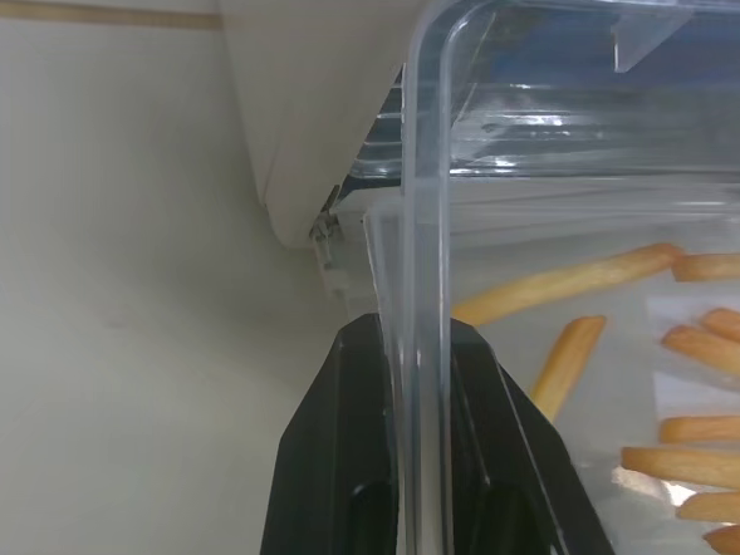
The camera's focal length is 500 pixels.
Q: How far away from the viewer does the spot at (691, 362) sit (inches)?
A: 6 in.
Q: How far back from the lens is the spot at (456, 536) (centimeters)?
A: 7 cm.
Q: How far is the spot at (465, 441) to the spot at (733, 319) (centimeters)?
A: 14 cm.
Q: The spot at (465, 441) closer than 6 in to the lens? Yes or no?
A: Yes.
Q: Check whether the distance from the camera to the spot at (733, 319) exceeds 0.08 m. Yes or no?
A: Yes.
